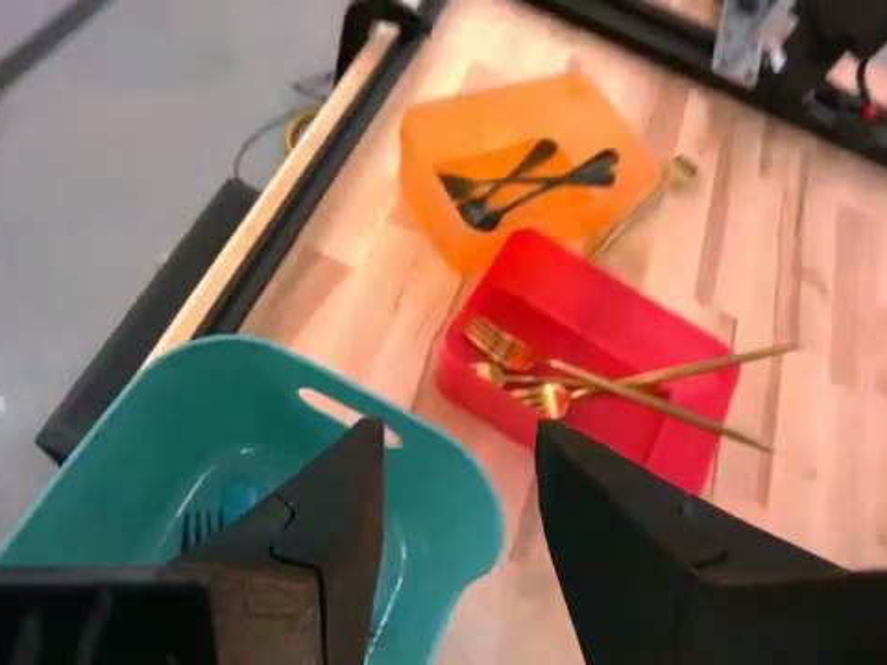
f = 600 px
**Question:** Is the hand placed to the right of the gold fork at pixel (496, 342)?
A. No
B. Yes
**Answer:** A

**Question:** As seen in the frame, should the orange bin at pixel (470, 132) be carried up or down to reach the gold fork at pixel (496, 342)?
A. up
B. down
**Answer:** B

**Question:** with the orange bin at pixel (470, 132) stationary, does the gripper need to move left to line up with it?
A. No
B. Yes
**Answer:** A

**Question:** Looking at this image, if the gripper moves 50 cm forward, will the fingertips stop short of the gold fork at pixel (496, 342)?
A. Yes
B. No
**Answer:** B

